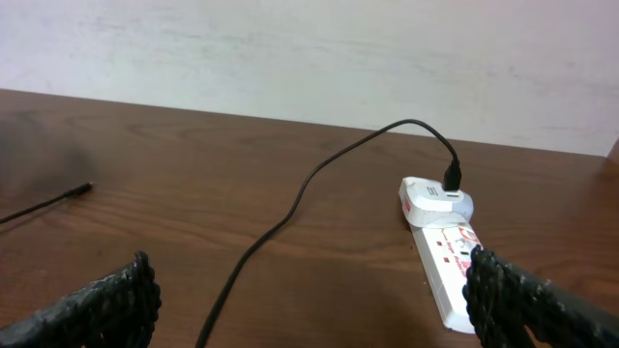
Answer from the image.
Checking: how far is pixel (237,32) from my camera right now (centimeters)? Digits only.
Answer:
54.1
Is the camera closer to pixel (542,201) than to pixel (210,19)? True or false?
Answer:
True.
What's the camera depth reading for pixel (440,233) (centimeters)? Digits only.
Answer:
33.0
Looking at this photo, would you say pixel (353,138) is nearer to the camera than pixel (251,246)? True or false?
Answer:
False.
